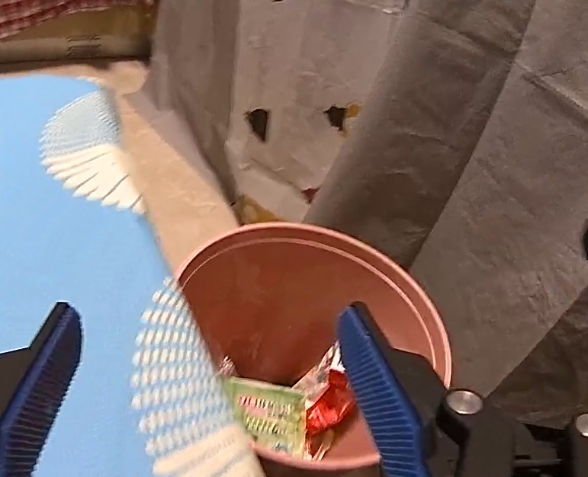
Prompt: Can you tell how far the red wrapper @ (334, 405) is from the camera?
[A] 57.3 in [B] 98.1 in [C] 19.5 in [D] 33.4 in
Response: C

Prompt: depth from camera for the grey cloth @ (555, 36)
[A] 13.4 in [B] 8.7 in
Response: A

Prompt: Distance of point (393, 179) from the lens?
[A] 29.9 in [B] 19.7 in
Response: B

Prompt: Any idea how far the pink bin @ (273, 295) is from the red wrapper @ (334, 405)?
[A] 11.5 in [B] 5.6 in
Response: B

Prompt: What distance is the green snack packet @ (269, 413) from the camera at?
[A] 41.7 in [B] 18.8 in [C] 28.0 in
Response: B

